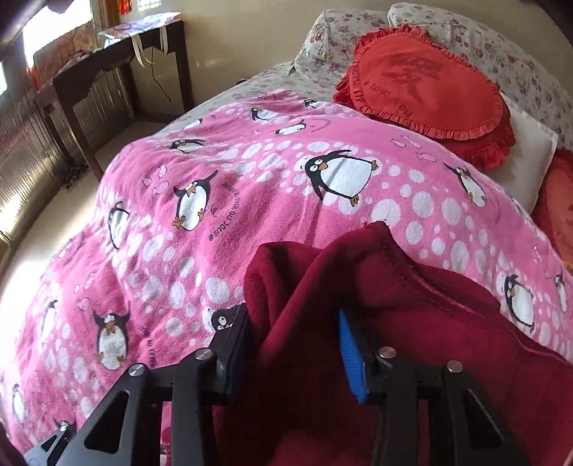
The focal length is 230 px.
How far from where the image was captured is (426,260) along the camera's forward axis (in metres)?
0.129

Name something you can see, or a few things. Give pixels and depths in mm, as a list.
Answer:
- dark red garment (420,322): 101 mm
- red cushion (428,85): 338 mm

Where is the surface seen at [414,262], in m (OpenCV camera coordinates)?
(0.066, 0.014, 0.107)

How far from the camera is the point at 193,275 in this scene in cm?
15.5

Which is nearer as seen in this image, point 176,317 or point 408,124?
point 176,317

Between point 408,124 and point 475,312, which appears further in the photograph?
point 408,124

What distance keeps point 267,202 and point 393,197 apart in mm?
90

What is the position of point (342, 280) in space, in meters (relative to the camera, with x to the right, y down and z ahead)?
(0.027, 0.022, 0.107)

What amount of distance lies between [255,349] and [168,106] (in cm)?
196.4

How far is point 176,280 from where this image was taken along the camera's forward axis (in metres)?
0.158

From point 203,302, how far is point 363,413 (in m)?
0.122

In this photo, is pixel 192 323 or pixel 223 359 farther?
pixel 192 323

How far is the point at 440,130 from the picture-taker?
343 mm

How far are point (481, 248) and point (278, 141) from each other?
207 mm

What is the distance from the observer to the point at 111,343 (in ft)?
0.429

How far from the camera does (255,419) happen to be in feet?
0.255

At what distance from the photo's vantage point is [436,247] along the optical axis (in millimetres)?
131

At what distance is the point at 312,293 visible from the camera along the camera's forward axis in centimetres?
9.7
